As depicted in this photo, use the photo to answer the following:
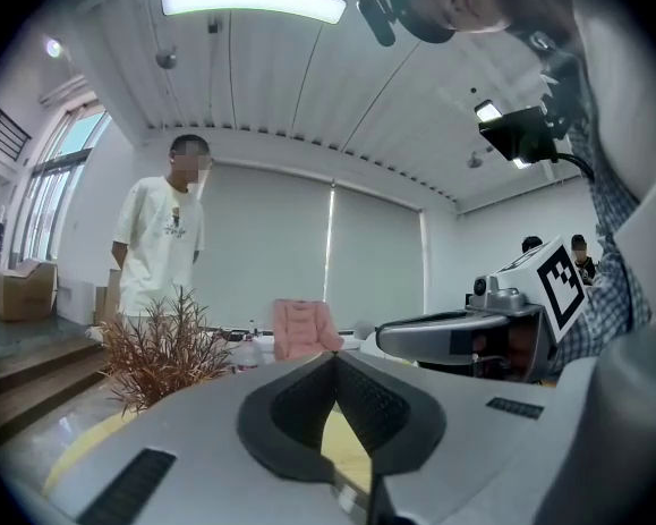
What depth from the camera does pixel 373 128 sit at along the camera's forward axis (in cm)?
169.5

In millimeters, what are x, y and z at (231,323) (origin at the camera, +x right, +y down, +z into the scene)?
(-1096, 686, 1738)

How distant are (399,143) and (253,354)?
2.918m

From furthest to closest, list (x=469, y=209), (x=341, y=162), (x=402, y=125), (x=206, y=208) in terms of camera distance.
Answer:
(x=469, y=209), (x=341, y=162), (x=206, y=208), (x=402, y=125)

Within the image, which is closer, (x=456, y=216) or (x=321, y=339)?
(x=321, y=339)

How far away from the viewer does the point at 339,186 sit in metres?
2.429

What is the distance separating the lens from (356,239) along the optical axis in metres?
2.392

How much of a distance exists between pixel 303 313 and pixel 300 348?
437 mm

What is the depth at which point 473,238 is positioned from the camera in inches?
104.55

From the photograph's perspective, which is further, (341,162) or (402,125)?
(341,162)

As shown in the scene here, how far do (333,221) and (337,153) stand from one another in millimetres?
969

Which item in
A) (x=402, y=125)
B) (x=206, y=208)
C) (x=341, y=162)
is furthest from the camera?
(x=341, y=162)

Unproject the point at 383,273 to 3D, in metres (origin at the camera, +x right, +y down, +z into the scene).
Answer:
(0.820, 0.166, 2.443)

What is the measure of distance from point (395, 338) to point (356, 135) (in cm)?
239.8

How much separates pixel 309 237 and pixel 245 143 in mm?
1462

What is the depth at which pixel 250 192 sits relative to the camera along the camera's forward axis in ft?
6.620

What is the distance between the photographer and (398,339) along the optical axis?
11.5cm

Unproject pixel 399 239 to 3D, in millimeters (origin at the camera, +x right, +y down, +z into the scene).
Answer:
(1152, -374, 2625)

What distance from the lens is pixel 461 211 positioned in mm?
2799

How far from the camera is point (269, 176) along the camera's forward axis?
212.4 centimetres

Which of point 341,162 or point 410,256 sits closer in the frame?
point 341,162

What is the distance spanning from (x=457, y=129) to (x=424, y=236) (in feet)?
5.768

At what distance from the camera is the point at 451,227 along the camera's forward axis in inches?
111.57
